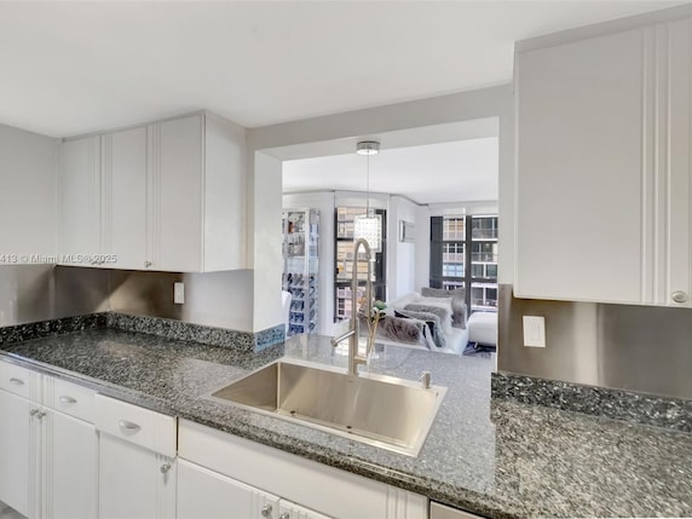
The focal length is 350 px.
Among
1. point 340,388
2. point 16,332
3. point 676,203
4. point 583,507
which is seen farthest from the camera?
point 16,332

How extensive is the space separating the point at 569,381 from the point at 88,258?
2.55 meters

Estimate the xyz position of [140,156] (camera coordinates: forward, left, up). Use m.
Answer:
(1.90, 1.11, 0.56)

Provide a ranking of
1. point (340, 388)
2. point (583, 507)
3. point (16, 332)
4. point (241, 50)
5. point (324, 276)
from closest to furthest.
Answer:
1. point (583, 507)
2. point (241, 50)
3. point (340, 388)
4. point (16, 332)
5. point (324, 276)

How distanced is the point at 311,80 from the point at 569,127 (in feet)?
3.15

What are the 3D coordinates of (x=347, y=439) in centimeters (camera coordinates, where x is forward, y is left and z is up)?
(108, -1, -56)

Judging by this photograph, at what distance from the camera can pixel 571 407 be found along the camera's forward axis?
1.26m

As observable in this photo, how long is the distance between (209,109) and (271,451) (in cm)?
156

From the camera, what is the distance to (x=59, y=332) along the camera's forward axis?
2257 millimetres

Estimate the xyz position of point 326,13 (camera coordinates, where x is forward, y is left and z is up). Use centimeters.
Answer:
(103, 6, 73)

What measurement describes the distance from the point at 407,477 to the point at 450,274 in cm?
595

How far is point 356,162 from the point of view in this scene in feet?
11.2

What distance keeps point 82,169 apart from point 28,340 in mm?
1067

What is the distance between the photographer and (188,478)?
1278mm

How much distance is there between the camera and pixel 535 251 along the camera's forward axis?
1.13m

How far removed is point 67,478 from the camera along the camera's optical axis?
1.62 m

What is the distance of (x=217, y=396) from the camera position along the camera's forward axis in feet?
4.57

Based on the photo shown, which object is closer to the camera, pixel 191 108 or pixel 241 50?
pixel 241 50

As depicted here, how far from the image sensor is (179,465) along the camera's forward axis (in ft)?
4.26

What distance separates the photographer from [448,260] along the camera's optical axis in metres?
6.62

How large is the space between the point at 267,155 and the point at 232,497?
1678 mm

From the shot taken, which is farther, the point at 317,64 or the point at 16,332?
the point at 16,332

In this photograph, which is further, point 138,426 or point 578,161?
point 138,426
